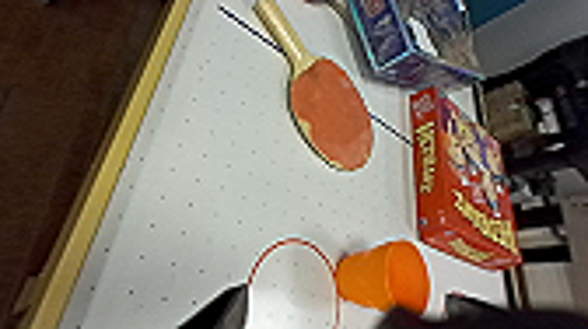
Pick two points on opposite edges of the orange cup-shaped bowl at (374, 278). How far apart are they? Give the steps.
Actual size ≈ 9.6 cm
Opposite edges: (337, 278), (425, 278)
Size in pixels = 425 − 337 = 88 px
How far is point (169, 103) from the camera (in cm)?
30.2
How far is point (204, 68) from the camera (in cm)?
33.8
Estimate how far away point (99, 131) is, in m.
1.00
